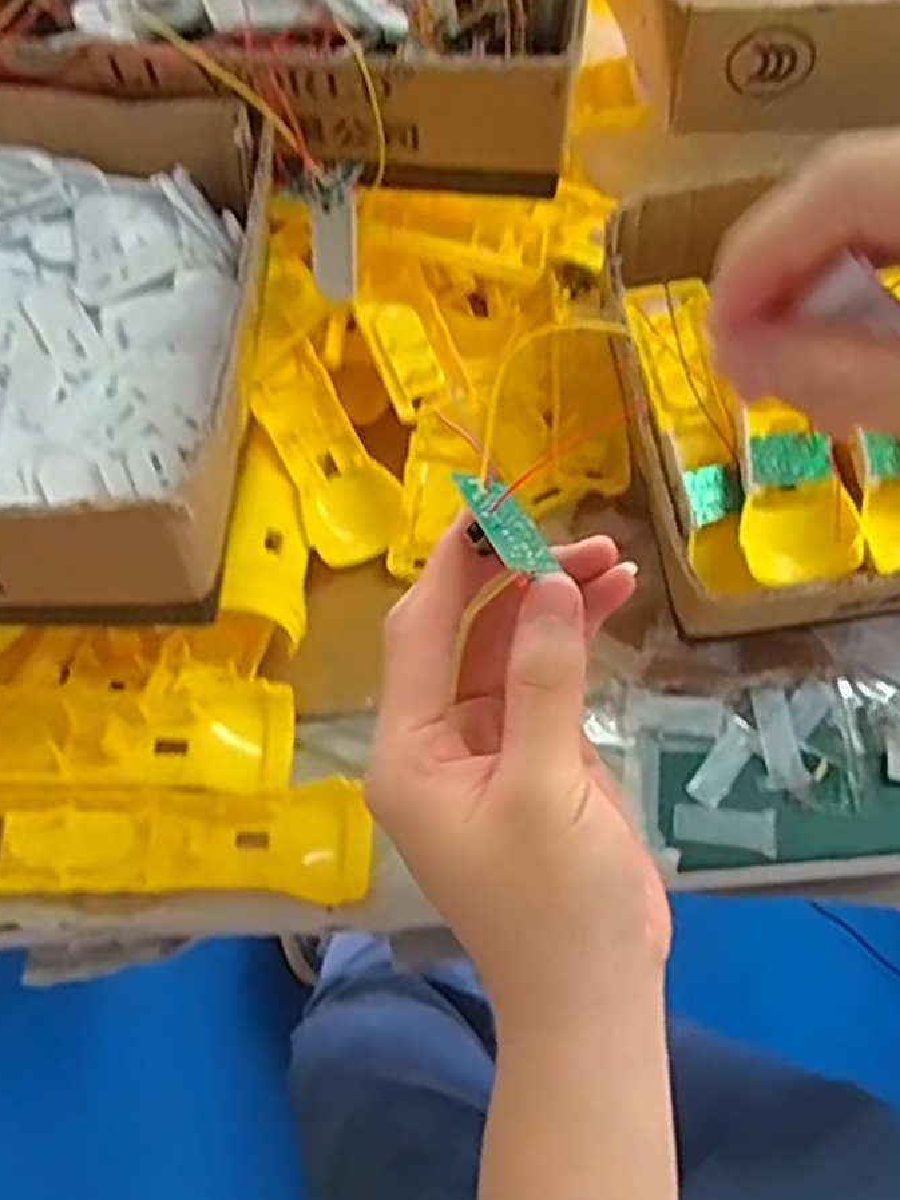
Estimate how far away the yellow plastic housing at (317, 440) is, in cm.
50.0
